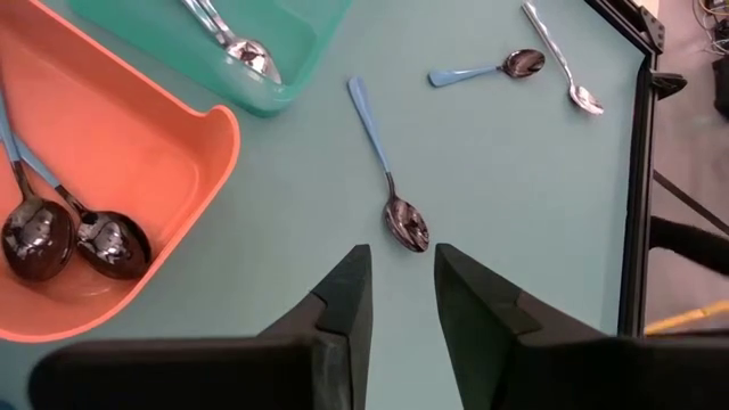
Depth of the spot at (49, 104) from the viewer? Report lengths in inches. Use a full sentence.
Seen from the camera, the spot at (49, 104) lies at a depth of 9.2 in.
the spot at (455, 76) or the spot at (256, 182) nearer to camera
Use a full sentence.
When the spot at (455, 76) and the spot at (256, 182) are compared by distance to the camera, the closer is the spot at (256, 182).
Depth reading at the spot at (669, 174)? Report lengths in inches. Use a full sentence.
The spot at (669, 174) is at a depth of 85.0 in.
